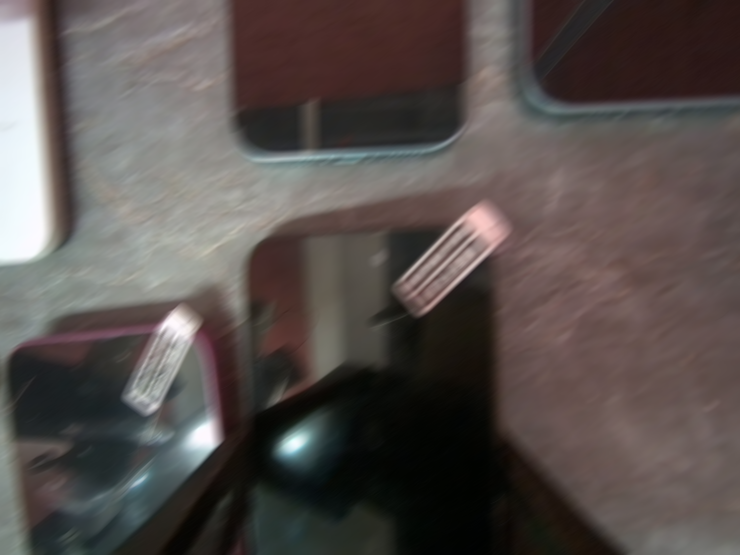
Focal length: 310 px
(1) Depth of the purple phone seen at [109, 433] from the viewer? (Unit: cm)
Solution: About 9.6 centimetres
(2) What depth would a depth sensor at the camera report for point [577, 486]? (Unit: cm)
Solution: About 9.8 centimetres
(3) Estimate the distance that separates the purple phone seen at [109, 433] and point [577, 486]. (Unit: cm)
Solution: About 14.5 centimetres
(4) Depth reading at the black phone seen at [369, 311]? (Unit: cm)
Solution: About 8.2 centimetres
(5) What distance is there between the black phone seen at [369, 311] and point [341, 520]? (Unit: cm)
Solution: About 5.3 centimetres
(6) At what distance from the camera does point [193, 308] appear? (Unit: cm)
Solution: About 10.2 centimetres
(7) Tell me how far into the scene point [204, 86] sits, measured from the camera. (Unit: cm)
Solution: About 9.9 centimetres
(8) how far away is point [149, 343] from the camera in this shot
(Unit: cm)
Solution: About 9.4 centimetres
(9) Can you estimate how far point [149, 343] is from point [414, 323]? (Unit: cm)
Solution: About 8.0 centimetres
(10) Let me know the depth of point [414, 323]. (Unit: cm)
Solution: About 8.0 centimetres
